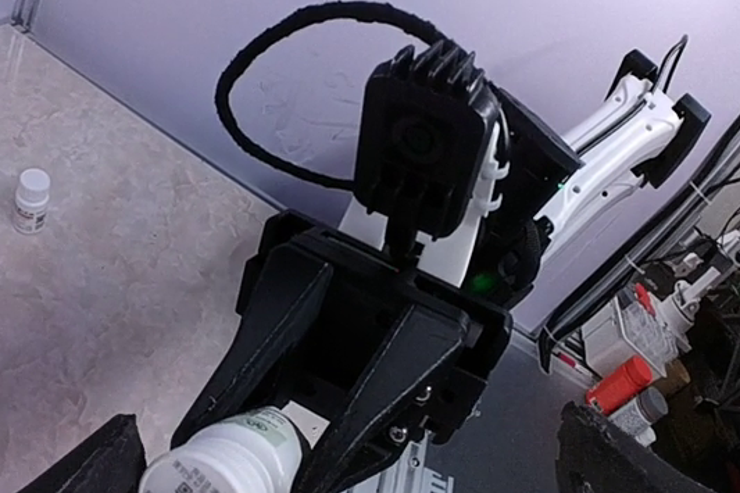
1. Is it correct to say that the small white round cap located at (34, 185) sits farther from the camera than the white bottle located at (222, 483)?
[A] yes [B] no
A
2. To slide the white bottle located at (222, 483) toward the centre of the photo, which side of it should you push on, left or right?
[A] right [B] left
B
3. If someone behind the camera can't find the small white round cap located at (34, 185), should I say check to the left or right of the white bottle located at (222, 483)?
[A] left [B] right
A
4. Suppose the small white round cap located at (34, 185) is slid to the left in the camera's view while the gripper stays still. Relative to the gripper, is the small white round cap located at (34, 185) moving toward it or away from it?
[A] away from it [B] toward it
A
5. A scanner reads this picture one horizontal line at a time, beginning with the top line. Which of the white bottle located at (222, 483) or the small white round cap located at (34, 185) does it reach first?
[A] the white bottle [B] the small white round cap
B
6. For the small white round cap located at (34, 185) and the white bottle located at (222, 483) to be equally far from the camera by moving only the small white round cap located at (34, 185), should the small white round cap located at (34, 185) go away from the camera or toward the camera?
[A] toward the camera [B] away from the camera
A
